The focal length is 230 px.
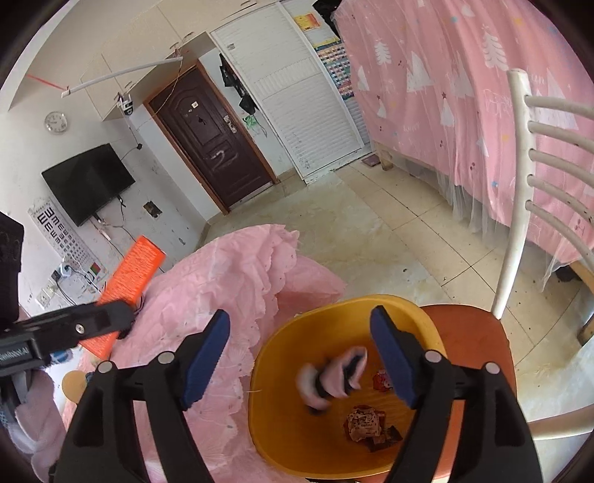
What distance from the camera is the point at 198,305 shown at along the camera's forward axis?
0.22 meters

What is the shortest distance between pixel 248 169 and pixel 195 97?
1250 mm

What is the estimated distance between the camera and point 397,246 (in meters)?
1.17

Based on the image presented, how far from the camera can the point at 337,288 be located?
1.338 feet

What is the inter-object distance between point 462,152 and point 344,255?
877 mm

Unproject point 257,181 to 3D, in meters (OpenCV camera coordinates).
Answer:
(-0.540, -0.951, 2.900)

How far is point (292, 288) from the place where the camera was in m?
0.36

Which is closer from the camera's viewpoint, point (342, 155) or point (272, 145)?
point (342, 155)

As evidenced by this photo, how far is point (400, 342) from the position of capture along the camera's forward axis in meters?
0.08

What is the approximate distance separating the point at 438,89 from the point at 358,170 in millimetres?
1337

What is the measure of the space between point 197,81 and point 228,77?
796 millimetres

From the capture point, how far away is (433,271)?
938mm

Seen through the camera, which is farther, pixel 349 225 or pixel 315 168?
pixel 315 168

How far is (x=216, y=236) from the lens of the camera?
103.84 inches

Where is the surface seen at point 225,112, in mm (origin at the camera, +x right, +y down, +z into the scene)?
(-900, -1750, 2336)

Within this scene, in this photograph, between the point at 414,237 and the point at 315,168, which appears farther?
the point at 315,168

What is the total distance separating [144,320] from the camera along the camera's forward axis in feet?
0.93

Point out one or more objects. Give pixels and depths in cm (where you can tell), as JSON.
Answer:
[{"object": "orange chair seat", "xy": [475, 334], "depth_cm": 31.7}, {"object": "yellow bin", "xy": [282, 372]}]
